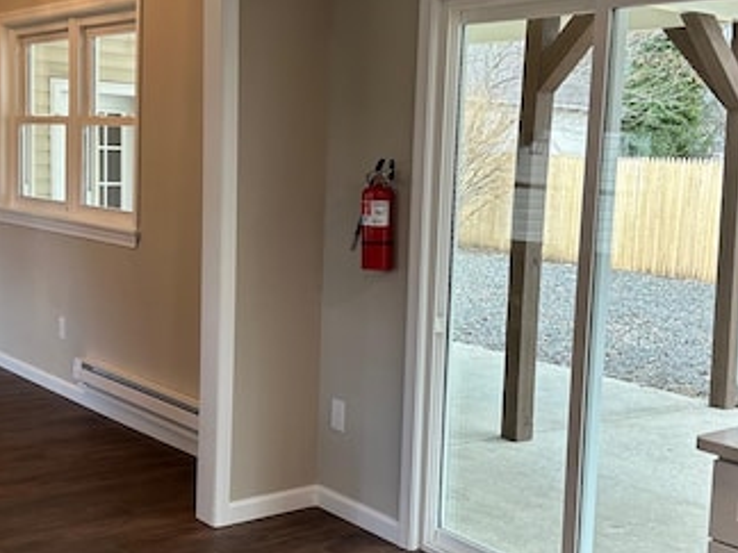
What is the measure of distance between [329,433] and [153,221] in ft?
5.29

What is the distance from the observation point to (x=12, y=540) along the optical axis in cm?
396

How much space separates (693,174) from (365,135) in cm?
147

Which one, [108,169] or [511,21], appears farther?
[108,169]

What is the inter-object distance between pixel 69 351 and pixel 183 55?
203 centimetres

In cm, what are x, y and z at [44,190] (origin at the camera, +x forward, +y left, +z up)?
(652, 199, 53)

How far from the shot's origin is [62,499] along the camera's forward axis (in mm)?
4430

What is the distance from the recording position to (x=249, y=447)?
4.23 metres

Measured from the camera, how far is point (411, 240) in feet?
12.7

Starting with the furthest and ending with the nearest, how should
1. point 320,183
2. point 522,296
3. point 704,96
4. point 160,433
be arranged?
1. point 160,433
2. point 320,183
3. point 522,296
4. point 704,96

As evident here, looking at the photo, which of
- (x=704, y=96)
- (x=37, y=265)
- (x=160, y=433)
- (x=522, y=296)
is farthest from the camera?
(x=37, y=265)

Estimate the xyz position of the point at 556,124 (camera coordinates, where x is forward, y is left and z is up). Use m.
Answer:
(3.44, -0.62, 0.50)

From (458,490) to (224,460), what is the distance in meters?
0.94

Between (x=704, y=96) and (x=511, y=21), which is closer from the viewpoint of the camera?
(x=704, y=96)

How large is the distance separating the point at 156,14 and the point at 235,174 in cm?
152

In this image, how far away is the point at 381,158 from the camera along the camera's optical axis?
13.2 feet

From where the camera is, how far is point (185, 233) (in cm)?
509

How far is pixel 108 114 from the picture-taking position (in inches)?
227

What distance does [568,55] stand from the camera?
339 centimetres

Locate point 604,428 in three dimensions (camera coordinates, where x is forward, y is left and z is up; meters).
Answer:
(3.28, -0.74, -0.48)

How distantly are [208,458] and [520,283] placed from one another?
1475 millimetres

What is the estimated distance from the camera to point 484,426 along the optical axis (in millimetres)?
3799

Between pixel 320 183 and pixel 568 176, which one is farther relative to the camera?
pixel 320 183
